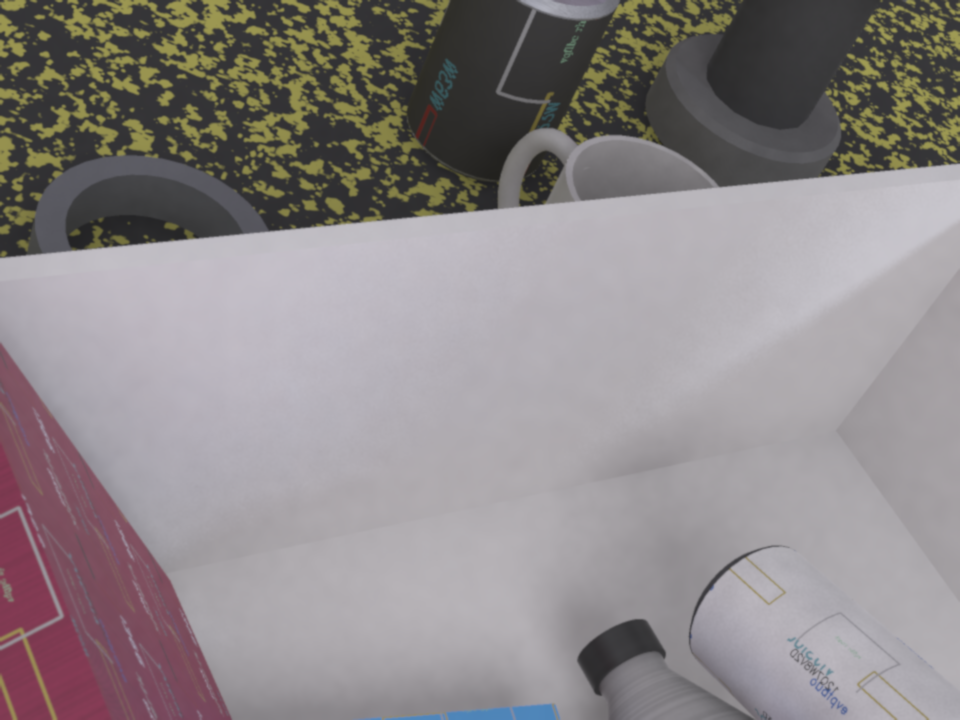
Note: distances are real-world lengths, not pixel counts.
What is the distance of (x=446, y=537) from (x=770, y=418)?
171mm

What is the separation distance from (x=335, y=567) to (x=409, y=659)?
0.152 ft

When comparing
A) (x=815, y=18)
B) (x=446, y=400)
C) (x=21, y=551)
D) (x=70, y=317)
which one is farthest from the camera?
(x=815, y=18)

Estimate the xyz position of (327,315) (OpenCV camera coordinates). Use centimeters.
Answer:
(-4.8, -1.4, 52.8)

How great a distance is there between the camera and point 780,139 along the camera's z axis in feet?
2.899

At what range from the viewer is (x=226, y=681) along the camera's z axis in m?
0.584

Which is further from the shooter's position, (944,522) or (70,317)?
(944,522)

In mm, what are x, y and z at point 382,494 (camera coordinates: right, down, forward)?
(-37, 51, 635)

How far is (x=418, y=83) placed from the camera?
82.5cm

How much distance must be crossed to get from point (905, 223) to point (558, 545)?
0.189 metres

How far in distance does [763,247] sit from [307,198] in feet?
0.798

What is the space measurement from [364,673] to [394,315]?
0.469 ft

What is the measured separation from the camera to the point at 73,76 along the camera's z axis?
777 mm

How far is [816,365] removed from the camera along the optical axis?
0.724m

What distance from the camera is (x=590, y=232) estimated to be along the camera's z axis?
561mm

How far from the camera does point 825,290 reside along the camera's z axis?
67.3cm

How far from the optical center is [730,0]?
1.038m

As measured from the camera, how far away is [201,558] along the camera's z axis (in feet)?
1.999

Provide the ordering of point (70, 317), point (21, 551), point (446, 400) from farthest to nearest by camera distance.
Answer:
point (446, 400), point (70, 317), point (21, 551)

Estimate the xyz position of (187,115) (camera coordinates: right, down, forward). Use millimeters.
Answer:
(-138, -115, 786)

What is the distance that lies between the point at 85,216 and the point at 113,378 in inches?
8.91

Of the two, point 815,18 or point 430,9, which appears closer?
point 815,18
